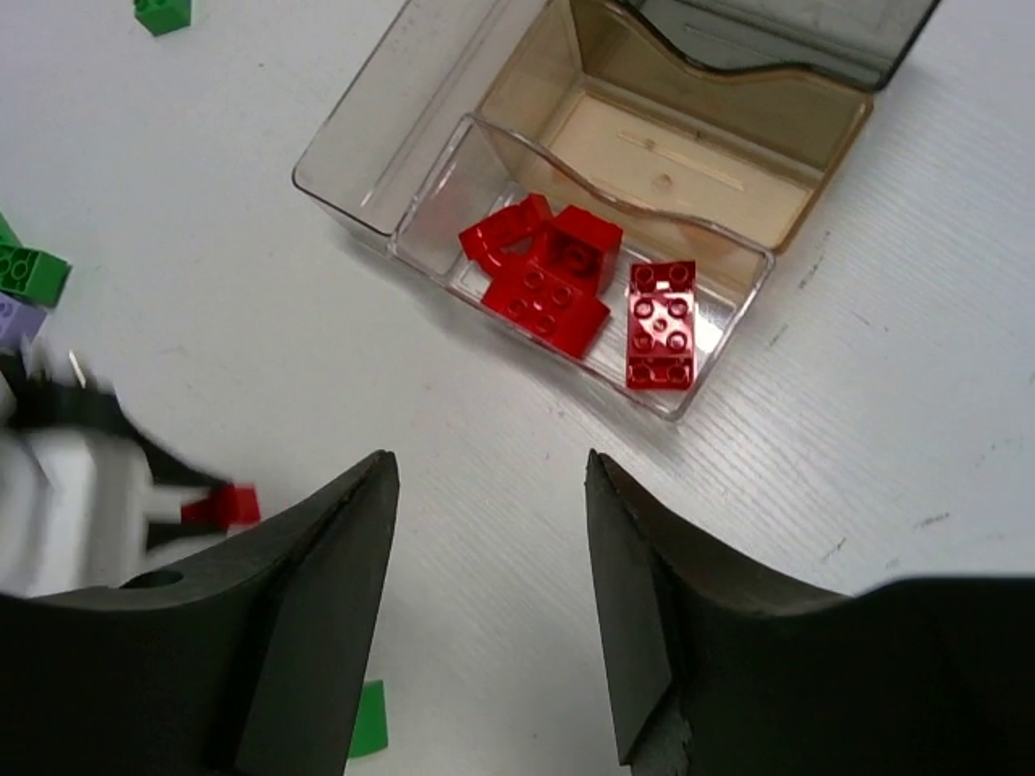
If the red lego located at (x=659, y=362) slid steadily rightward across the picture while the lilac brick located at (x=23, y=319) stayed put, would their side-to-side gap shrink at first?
no
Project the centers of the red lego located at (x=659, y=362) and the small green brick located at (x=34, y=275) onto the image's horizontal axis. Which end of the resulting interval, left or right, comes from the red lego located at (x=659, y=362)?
right
